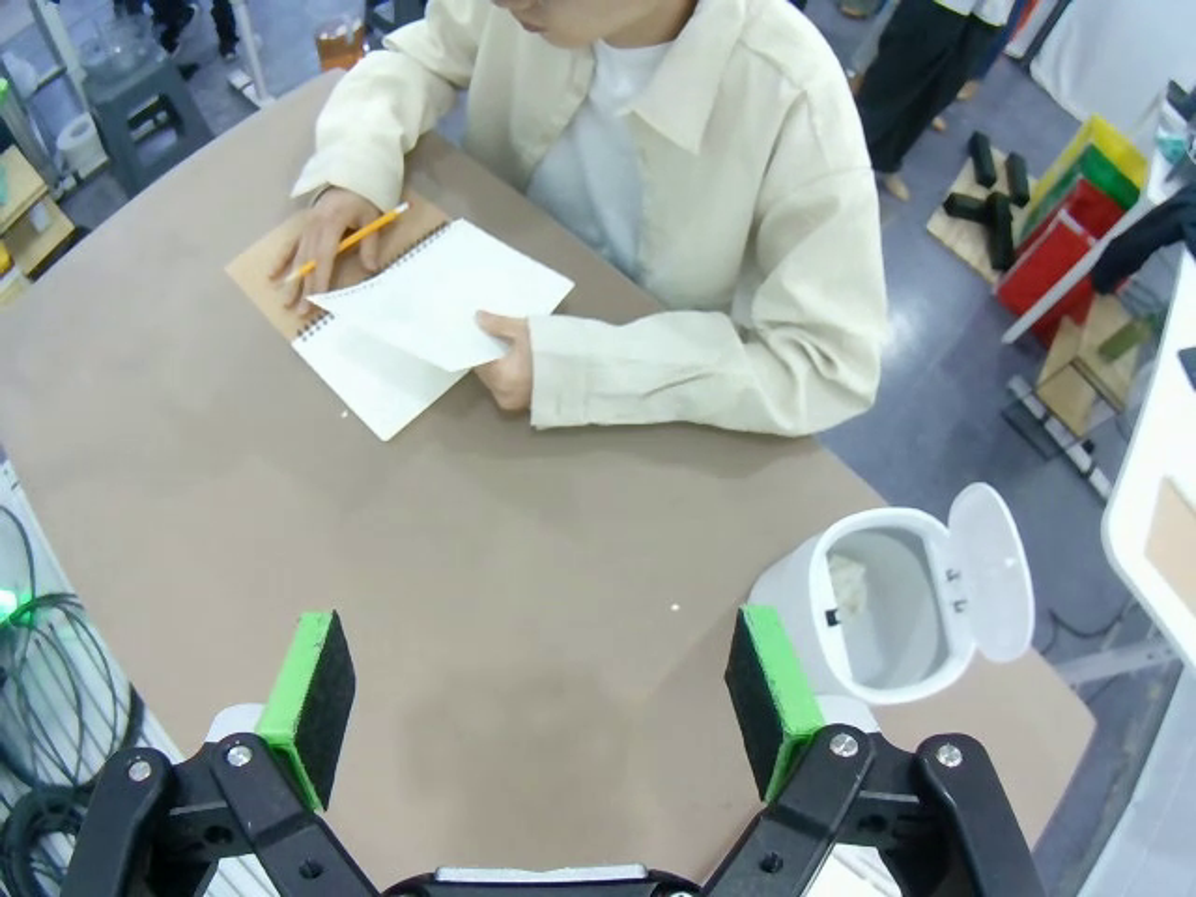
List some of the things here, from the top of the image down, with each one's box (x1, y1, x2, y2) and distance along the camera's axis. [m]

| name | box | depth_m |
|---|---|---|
| gray plastic stool | [86, 54, 213, 196] | 1.660 |
| yellow box | [1030, 116, 1147, 207] | 1.811 |
| green box | [1018, 146, 1140, 245] | 1.648 |
| red box | [1018, 178, 1125, 252] | 1.628 |
| red box | [996, 209, 1097, 346] | 1.563 |
| white trash bin | [749, 484, 1035, 705] | 0.518 |

